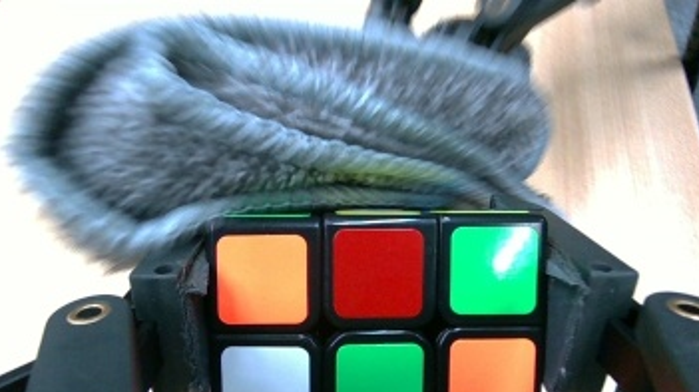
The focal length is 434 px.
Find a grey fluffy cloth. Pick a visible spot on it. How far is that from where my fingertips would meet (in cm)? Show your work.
Where the fingertips would meet: at (373, 246), depth ~ 11.2 cm
Grey fluffy cloth: at (281, 128), depth ~ 10.0 cm
Ahead = object depth - fingertip depth = 10.0 - 11.2 = -1.2 cm
Right of the fingertips ~ -2.2 cm
Down from the fingertips ~ -2.7 cm
Straight-line distance = sqrt(ahead**2 + right**2 + down**2) = sqrt((-1.2)**2 + (-2.2)**2 + (-2.7)**2) = 3.7 cm
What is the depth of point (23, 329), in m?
0.225
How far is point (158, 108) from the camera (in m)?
0.090
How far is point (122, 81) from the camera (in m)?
0.090
